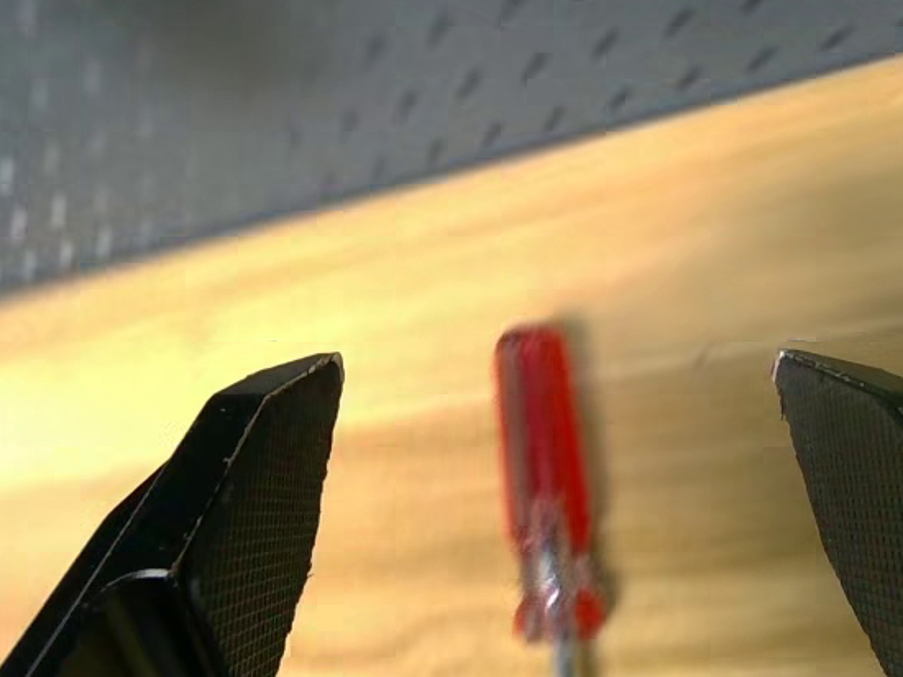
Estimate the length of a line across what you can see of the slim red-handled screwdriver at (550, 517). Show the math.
True size ≈ 2.5 cm
Endpoints: (509, 521), (590, 514)
Size in the image = √((590 - 509)² + (521 - 514)²) = 81 px
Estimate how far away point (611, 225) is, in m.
0.240
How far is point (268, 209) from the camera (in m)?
0.306
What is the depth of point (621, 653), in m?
0.174
